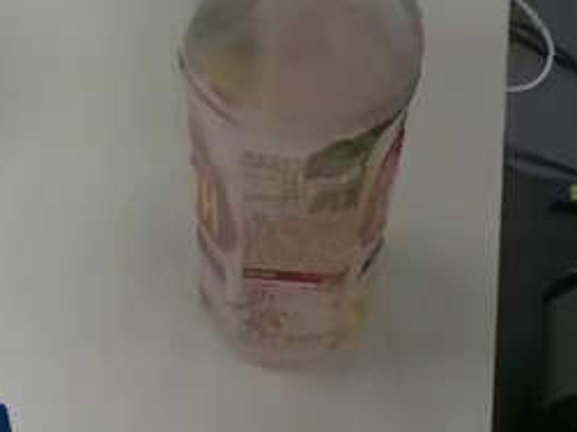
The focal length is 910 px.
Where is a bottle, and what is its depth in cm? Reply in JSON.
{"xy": [302, 70], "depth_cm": 22.7}
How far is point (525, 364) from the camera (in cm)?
91.3
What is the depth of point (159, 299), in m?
0.365
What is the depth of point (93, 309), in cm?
36.0
